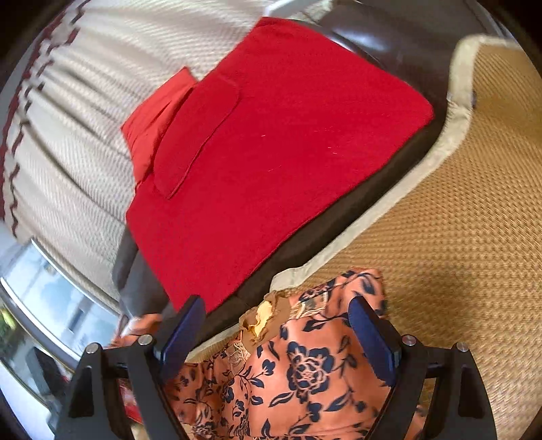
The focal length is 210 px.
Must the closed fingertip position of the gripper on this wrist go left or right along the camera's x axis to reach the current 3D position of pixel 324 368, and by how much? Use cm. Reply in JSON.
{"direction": "right", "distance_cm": 5.0}

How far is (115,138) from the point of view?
588mm

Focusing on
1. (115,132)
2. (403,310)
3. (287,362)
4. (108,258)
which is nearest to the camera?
(403,310)

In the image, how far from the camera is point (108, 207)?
2.377 ft

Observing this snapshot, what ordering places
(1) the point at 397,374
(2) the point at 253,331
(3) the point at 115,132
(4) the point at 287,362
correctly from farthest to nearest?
(3) the point at 115,132
(2) the point at 253,331
(4) the point at 287,362
(1) the point at 397,374

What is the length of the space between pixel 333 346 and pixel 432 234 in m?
0.157

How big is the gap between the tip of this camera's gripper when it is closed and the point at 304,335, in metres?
0.134

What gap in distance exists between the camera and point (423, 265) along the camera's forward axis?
167 millimetres

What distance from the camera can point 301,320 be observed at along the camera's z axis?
0.255 meters

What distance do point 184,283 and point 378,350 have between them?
0.510 m

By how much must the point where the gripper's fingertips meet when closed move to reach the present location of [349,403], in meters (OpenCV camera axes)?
(0.065, 0.107, 0.000)

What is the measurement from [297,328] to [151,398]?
227mm

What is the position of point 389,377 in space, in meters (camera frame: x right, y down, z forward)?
(0.045, 0.054, 0.059)

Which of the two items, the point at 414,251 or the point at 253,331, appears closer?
the point at 414,251

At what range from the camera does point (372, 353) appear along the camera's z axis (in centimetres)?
7.6

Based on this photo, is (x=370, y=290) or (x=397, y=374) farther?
(x=370, y=290)

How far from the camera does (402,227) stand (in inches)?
8.62

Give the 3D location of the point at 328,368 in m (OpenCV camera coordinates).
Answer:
(0.054, 0.129, 0.172)

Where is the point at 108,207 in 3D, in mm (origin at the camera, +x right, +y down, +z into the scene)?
(-751, -141, 724)

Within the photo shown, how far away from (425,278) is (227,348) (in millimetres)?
405

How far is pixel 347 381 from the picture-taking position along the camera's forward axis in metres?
0.147

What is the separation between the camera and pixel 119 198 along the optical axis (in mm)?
711

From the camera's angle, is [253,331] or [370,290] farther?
[253,331]

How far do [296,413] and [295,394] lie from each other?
23 millimetres

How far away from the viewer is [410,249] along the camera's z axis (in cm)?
19.1

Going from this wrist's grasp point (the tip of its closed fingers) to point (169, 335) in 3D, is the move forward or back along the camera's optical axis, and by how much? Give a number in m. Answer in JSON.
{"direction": "back", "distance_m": 0.057}

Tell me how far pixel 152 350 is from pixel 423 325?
19.6cm
